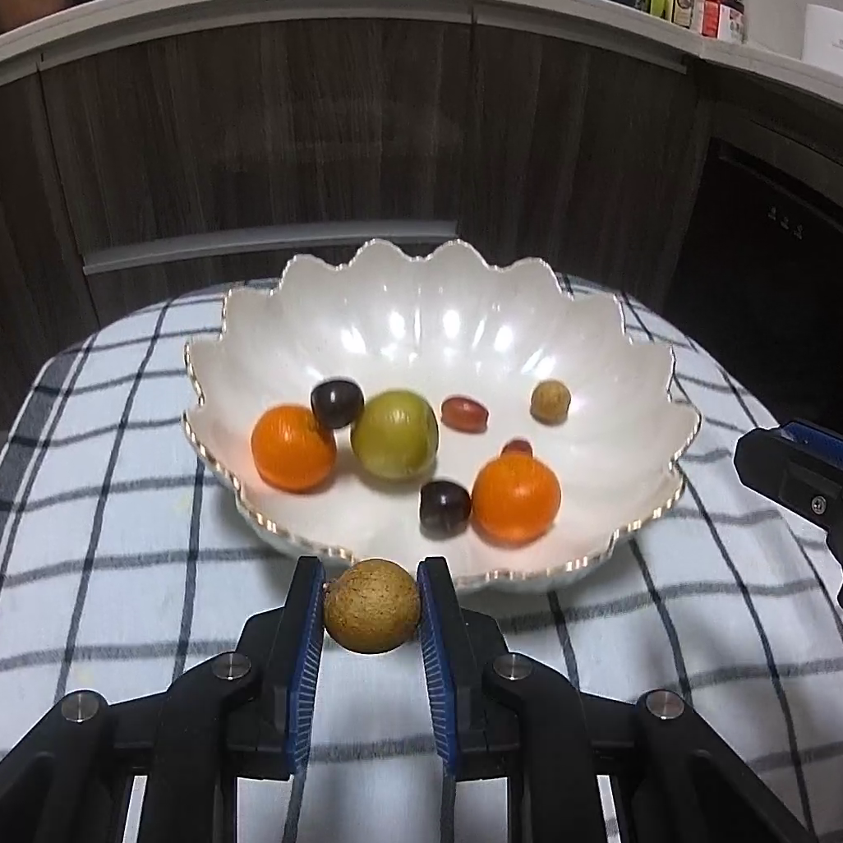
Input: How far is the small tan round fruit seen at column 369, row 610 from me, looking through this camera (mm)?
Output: ~106 millimetres.
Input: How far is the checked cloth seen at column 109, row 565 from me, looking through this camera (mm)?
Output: ~239 millimetres.
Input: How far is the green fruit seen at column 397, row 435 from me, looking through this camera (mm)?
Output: ~252 millimetres.
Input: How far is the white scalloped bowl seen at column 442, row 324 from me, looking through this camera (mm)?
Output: ~368 millimetres.
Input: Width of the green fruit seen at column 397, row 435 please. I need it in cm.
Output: ~4.6 centimetres.
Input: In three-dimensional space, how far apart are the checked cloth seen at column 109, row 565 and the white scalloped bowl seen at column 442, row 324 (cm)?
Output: ~27.9 centimetres.
